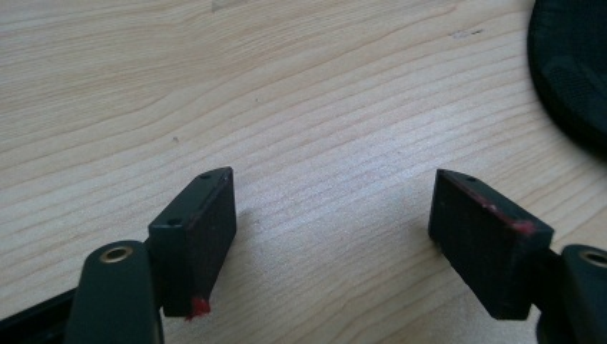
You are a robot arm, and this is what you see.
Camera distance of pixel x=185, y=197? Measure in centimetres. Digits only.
9.1
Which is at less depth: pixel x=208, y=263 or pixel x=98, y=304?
pixel x=98, y=304
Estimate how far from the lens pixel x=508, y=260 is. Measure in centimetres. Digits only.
8.0
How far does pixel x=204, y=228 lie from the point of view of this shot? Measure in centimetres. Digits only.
8.5
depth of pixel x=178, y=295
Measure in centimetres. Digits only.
7.9
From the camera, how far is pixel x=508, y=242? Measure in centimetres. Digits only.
8.0
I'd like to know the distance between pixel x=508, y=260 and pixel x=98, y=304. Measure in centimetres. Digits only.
9.4
